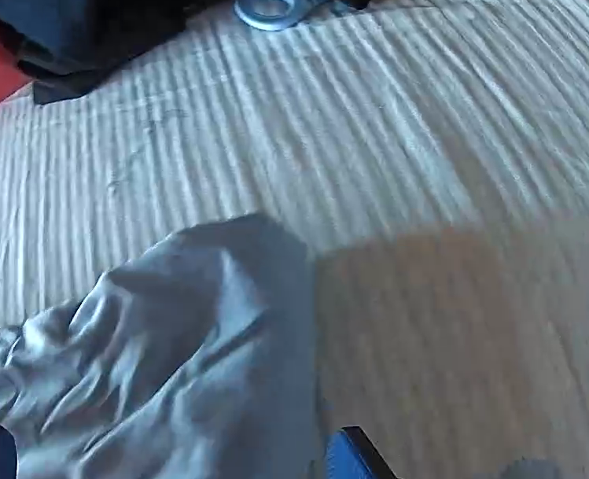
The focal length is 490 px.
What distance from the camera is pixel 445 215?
6.94 inches

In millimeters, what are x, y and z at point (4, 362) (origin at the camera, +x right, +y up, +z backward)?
(-121, -51, -172)

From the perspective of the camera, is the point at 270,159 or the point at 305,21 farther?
the point at 305,21

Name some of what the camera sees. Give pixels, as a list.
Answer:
- small pale blue ring [274, 5]

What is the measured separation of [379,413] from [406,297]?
41mm

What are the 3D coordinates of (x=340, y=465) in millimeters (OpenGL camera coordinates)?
(13, -54, -109)

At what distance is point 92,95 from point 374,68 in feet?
0.58

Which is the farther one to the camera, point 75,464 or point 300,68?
point 300,68

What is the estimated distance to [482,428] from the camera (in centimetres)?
14.1

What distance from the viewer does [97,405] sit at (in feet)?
0.49

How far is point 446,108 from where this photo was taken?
19.5 cm

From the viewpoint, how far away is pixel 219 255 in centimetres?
15.4

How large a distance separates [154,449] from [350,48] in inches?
7.74

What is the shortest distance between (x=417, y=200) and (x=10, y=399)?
0.593 ft

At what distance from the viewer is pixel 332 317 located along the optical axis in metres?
0.17

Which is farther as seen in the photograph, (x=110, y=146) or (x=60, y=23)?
(x=110, y=146)

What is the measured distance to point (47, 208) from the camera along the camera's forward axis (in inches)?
9.81

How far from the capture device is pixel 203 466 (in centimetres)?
12.4
